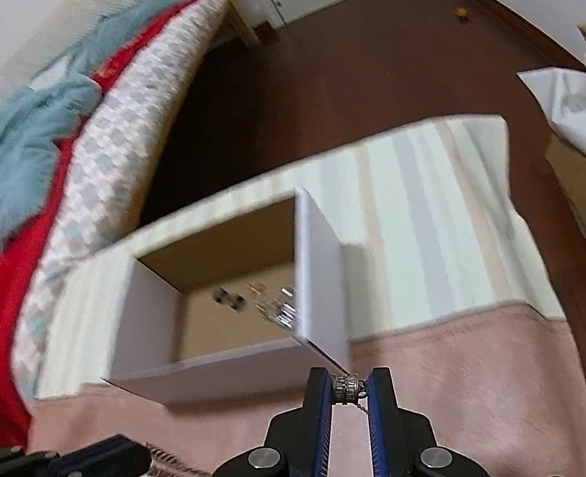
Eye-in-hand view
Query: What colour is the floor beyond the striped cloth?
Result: The floor is dark brown.
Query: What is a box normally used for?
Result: Holding or storing things
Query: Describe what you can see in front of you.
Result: An open white box holding a few small shiny items sits on a striped and pinkish-brown cloth, with gripper fingers pinching something small and metallic in front of it and a bed with colourful bedding to the left.
Query: For this image, is the open white cardboard box at pixel column 136, row 316 less than 0.8m away from the camera?
Result: yep
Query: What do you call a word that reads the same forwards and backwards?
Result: A palindrome
